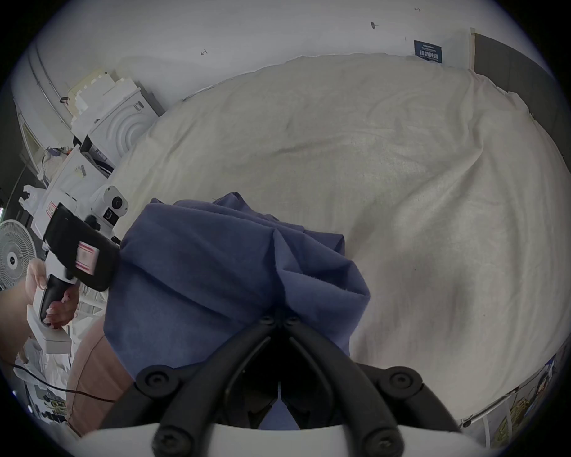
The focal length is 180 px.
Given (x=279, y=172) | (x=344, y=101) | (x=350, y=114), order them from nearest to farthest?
(x=279, y=172)
(x=350, y=114)
(x=344, y=101)

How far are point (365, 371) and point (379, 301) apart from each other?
60 millimetres

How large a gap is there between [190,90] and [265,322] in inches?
58.94

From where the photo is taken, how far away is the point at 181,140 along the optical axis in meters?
0.342

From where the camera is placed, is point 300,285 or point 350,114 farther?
point 350,114

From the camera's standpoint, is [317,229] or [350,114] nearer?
[317,229]

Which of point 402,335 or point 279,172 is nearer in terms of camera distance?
point 402,335

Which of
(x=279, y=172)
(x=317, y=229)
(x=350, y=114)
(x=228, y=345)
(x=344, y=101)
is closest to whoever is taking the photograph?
(x=228, y=345)

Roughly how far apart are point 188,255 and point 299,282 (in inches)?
3.14

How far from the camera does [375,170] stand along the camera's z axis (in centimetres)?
15.1

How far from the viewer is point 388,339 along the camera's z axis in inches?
3.46

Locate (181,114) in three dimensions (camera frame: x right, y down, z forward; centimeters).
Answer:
(-43.4, -48.6, 55.7)

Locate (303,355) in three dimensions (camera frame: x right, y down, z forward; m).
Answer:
(0.008, 0.052, 0.060)

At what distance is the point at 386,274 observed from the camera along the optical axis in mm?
108

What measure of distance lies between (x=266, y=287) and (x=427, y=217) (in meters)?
0.137

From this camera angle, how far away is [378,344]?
0.089 m

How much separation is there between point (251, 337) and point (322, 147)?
7.49 inches

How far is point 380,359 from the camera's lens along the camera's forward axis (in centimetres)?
8.3

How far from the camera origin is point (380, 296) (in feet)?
0.336

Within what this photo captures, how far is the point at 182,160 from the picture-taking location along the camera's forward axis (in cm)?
27.6

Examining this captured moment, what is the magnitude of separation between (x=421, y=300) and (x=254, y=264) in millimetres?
118

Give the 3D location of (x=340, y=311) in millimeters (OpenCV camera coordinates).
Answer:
(32, 48, 92)

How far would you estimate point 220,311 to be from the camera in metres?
0.107
